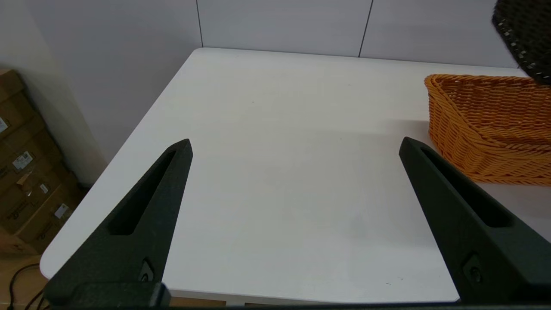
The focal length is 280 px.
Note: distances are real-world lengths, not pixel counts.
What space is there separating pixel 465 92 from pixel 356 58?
30.3 cm

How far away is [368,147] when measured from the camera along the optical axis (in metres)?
0.434

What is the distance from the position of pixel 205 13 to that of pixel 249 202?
0.510 m

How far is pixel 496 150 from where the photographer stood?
311 millimetres

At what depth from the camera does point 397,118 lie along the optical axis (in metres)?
0.502

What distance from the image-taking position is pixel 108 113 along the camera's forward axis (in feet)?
2.833

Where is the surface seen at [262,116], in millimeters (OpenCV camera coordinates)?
(-29, -72, 481)

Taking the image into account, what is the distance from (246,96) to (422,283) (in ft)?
1.336

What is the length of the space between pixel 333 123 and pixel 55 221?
121.8 centimetres

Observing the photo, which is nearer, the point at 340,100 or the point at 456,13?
the point at 340,100

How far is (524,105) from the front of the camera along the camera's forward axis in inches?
17.69

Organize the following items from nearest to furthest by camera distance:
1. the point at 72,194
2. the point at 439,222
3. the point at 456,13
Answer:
1. the point at 439,222
2. the point at 456,13
3. the point at 72,194

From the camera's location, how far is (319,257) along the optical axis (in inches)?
11.51

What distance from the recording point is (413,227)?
1.074 feet

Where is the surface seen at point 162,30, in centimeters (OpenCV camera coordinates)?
(-28.8, -31.4, 67.5)

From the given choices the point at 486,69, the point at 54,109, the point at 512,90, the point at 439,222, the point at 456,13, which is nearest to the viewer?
the point at 439,222

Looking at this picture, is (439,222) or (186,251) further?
(186,251)

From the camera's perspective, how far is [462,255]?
3.16 inches

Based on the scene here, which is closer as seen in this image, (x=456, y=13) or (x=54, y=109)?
(x=456, y=13)

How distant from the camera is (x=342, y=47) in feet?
2.227

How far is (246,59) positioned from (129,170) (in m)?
0.395

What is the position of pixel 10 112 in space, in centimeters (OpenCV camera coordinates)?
(-82.9, -14.3, 84.8)
